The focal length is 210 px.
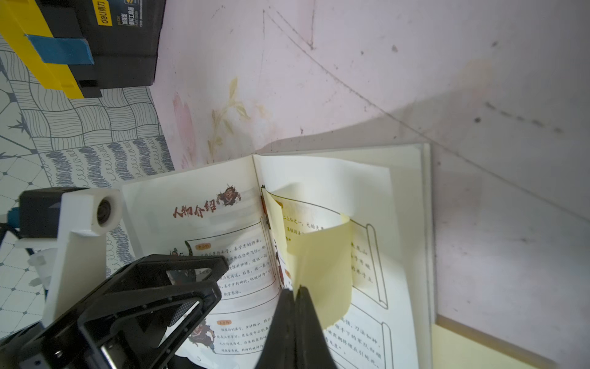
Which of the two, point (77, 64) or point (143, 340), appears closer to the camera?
point (143, 340)

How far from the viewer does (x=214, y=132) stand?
287 millimetres

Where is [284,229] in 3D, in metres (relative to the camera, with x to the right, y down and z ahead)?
(-0.007, 0.042, 0.194)

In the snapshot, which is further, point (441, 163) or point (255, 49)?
point (255, 49)

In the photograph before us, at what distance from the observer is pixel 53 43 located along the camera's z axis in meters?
0.278

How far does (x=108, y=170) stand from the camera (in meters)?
0.554

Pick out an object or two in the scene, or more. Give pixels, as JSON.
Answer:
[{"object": "sticky note", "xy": [322, 272]}]

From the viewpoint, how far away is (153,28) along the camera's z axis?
0.329 meters

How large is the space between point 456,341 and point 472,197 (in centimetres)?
7.5

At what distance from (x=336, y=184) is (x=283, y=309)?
0.079 metres

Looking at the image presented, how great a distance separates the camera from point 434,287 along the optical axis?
108mm

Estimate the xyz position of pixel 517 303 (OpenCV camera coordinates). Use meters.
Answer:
(0.092, 0.047, 0.084)

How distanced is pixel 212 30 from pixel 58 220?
0.667 feet

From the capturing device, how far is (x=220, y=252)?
20.5 centimetres

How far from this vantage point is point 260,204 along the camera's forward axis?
8.32 inches

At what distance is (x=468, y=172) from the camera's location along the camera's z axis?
0.278 feet

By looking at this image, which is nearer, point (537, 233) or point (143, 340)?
point (537, 233)

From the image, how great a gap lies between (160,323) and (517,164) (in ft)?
0.763
